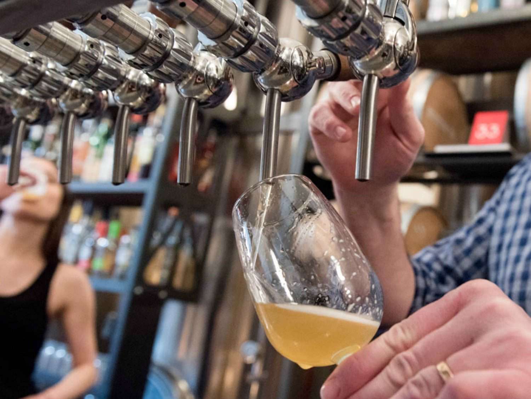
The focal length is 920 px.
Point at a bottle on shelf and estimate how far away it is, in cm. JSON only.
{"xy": [184, 263], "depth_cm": 409.8}
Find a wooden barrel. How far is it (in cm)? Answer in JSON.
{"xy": [438, 108], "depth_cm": 330.8}
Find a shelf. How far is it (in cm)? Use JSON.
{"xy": [444, 170], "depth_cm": 328.5}
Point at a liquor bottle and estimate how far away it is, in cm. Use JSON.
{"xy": [171, 253], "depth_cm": 399.9}
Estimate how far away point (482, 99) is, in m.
3.639
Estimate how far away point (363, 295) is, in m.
1.717
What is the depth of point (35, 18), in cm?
166.8
